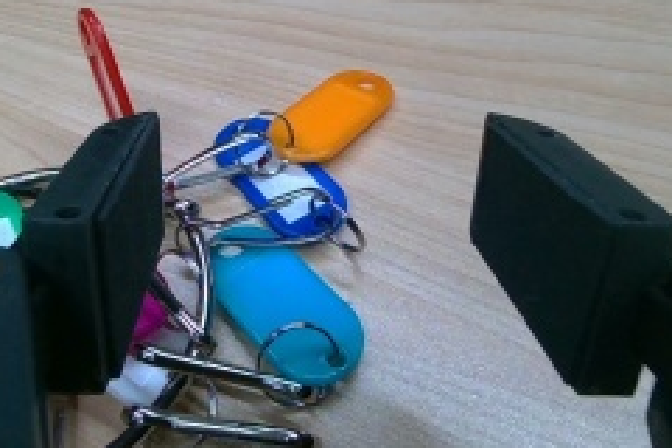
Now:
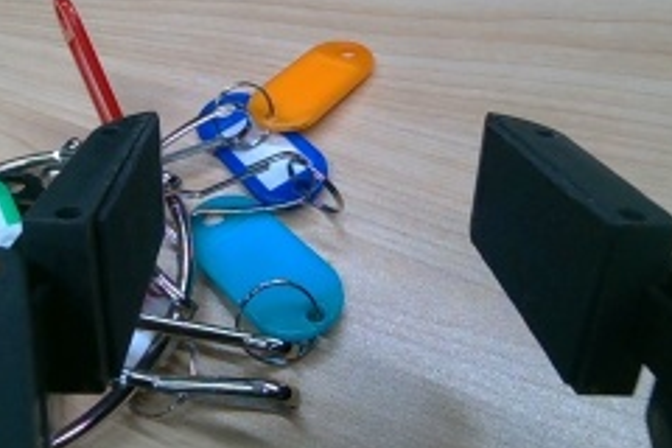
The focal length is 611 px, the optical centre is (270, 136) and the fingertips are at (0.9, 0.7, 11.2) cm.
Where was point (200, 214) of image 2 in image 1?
[218, 244]
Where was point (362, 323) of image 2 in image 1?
[381, 368]
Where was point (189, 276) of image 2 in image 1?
[208, 311]
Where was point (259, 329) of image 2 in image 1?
[279, 371]
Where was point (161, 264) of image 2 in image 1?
[179, 296]
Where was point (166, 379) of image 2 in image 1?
[184, 419]
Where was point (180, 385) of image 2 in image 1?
[199, 427]
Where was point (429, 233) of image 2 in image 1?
[448, 278]
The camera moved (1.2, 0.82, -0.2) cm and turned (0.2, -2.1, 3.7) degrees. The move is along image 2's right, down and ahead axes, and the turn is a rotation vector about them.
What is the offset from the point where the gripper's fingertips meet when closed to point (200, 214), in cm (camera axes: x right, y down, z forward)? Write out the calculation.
In image 1: (218, 244)
Lens distortion: small
With the camera's turn undone = (218, 244) rotated by (-0.2, 2.1, -3.7) degrees = (248, 248)
Parallax in x = 248 − 200 = 48 px
Pixels from centre = 248 − 270 = -22 px
Depth = (focal length × move right − pixels from centre × move ahead) ÷ parallax = (611 × 1.2 − (-22) × (-0.2)) ÷ 48 = (733.2 − 4.4) ÷ 48 = 728.8 ÷ 48 = 15.2 cm
Right of the camera = (x − centre x) × depth ÷ focal length = (200 − 270) × 15.2 ÷ 611 = -1.7 cm
Down from the camera = (y − centre y) × depth ÷ focal length = (214 − 136) × 15.2 ÷ 611 = 1.9 cm
From the fingertips = (right, down, depth) − fingertips = (-1.7, 1.9, 15.2) − (0.9, 0.7, 11.2) = (-2.6, 1.2, 4.0) cm
Is that point where the fingertips would close? no
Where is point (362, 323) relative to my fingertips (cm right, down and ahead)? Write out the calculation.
In image 1: (381, 368)
Lens distortion: small
With the camera's turn undone = (381, 368) rotated by (-0.2, 2.1, -3.7) degrees = (419, 364)
Parallax in x = 419 − 362 = 57 px
Pixels from centre = 419 − 270 = 149 px
Depth = (focal length × move right − pixels from centre × move ahead) ÷ parallax = (611 × 1.2 − 149 × (-0.2)) ÷ 57 = (733.2 − (-29.8)) ÷ 57 = 763 ÷ 57 = 13.4 cm
Right of the camera = (x − centre x) × depth ÷ focal length = (362 − 270) × 13.4 ÷ 611 = 2.0 cm
Down from the camera = (y − centre y) × depth ÷ focal length = (323 − 136) × 13.4 ÷ 611 = 4.1 cm
From the fingertips = (right, down, depth) − fingertips = (2.0, 4.1, 13.4) − (0.9, 0.7, 11.2) = (1.1, 3.4, 2.2) cm
Is that point where the fingertips would close? no
